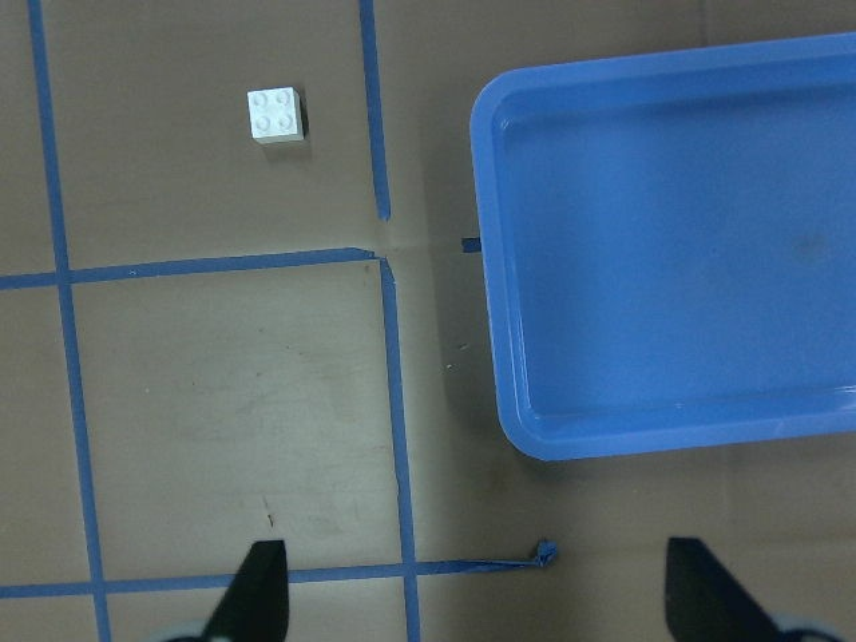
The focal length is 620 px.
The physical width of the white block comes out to 3.4 centimetres.
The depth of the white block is 43.0 centimetres.
